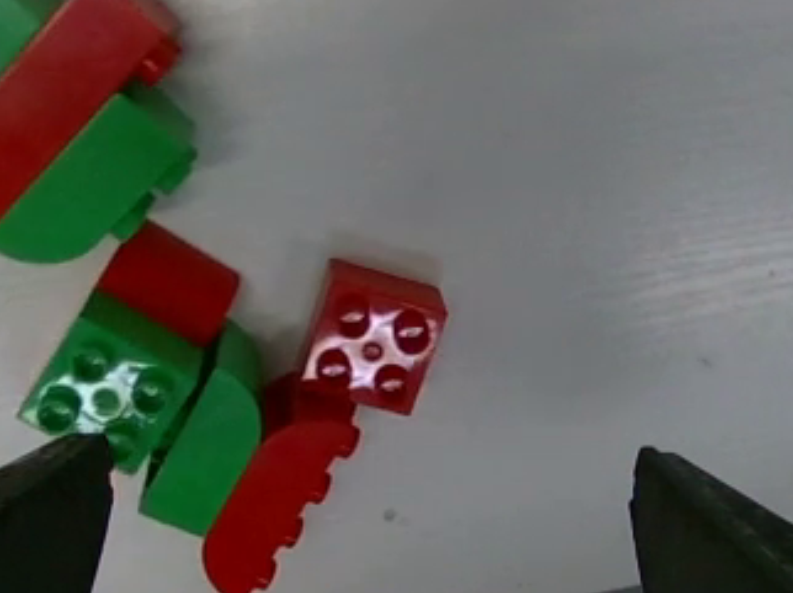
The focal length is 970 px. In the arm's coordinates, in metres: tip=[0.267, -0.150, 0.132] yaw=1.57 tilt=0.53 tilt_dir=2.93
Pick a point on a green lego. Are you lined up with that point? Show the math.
Green lego: pixel (121, 372)
Where the gripper would land: (333, 271)
Offset right in the picture ≈ -0.051 m
Offset up in the picture ≈ -0.016 m
Picture right, in the arm's axes = (cos(yaw), sin(yaw)) = (cos(1.57), sin(1.57)) = (0.001, 1.000)
Picture up, in the arm's axes = (-sin(yaw), cos(yaw)) = (-1.000, 0.001)
Move = offset right * picture right + offset up * picture up = -0.051 * (0.001, 1.000) + (-0.016) * (-1.000, 0.001) = (0.016, -0.051) m
Target = tip + move = (0.267, -0.150) + (0.016, -0.051) = (0.283, -0.201) m
Distance to move = sqrt(0.016^2 + (-0.051)^2) = 0.053 m
Lined up (within 0.02 m)? 0.053 >= 0.02, so no
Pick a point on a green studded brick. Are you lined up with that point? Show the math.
Green studded brick: pixel (134, 151)
Where the gripper would land: (333, 271)
Offset right in the picture ≈ -0.044 m
Offset up in the picture ≈ 0.035 m
Picture right, in the arm's axes = (cos(yaw), sin(yaw)) = (cos(1.57), sin(1.57)) = (0.001, 1.000)
Picture up, in the arm's axes = (-sin(yaw), cos(yaw)) = (-1.000, 0.001)
Move = offset right * picture right + offset up * picture up = -0.044 * (0.001, 1.000) + 0.035 * (-1.000, 0.001) = (-0.035, -0.044) m
Target = tip + move = (0.267, -0.150) + (-0.035, -0.044) = (0.232, -0.194) m
Distance to move = sqrt((-0.035)^2 + (-0.044)^2) = 0.056 m
Lined up (within 0.02 m)? 0.056 >= 0.02, so no
